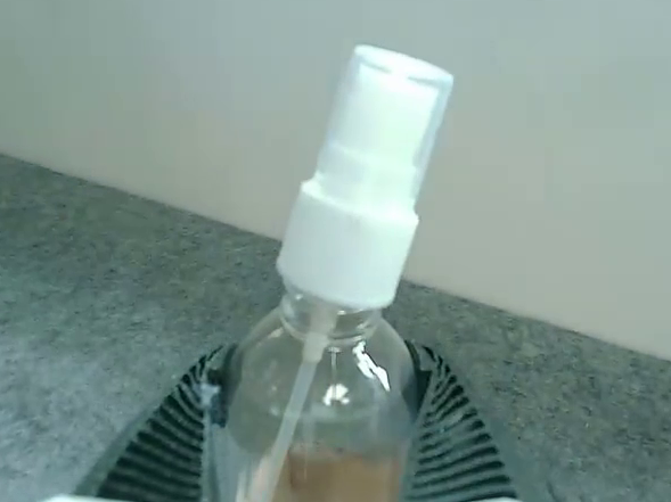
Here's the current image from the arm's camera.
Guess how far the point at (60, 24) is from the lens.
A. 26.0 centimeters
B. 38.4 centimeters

B. 38.4 centimeters

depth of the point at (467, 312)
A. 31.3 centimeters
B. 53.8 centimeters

A. 31.3 centimeters

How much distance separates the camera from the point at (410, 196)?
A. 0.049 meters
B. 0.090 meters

B. 0.090 meters

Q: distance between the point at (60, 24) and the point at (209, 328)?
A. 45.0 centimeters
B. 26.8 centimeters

B. 26.8 centimeters

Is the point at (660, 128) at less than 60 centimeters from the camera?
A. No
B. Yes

B. Yes

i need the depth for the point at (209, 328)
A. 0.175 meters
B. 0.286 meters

B. 0.286 meters

